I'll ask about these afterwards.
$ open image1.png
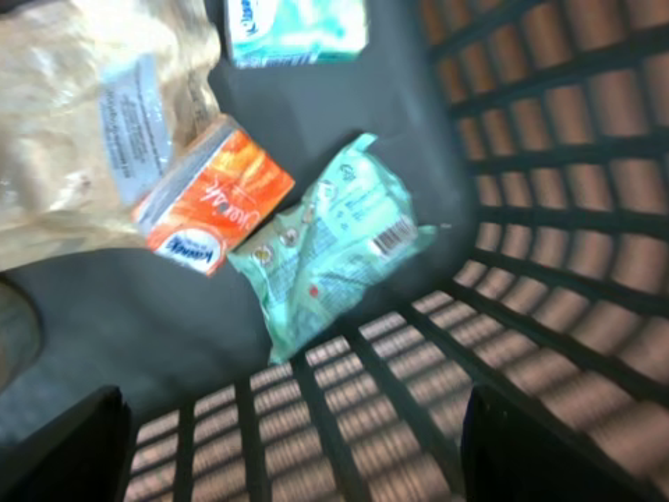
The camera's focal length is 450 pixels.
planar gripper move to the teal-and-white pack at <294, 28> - 1.1 cm to the right, 7.4 cm up.
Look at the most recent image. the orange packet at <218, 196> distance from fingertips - 15.4 cm.
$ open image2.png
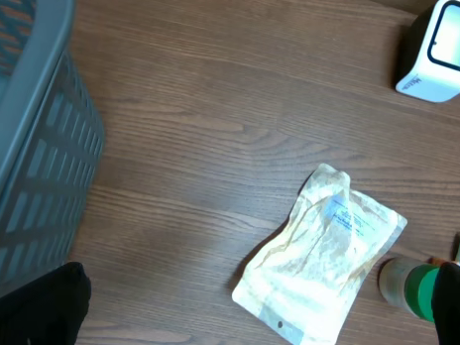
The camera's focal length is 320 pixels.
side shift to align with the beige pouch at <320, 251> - 9.8 cm to the right.
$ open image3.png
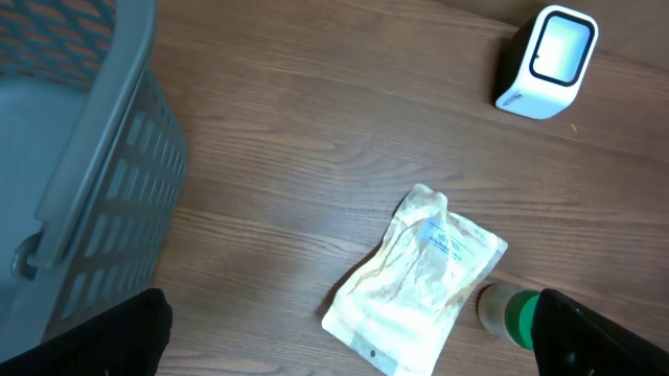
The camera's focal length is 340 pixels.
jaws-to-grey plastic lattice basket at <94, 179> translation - 11.9 cm to the left, 0.3 cm up, 8.1 cm forward.
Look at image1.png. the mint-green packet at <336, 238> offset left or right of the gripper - 3.6 cm to the right.
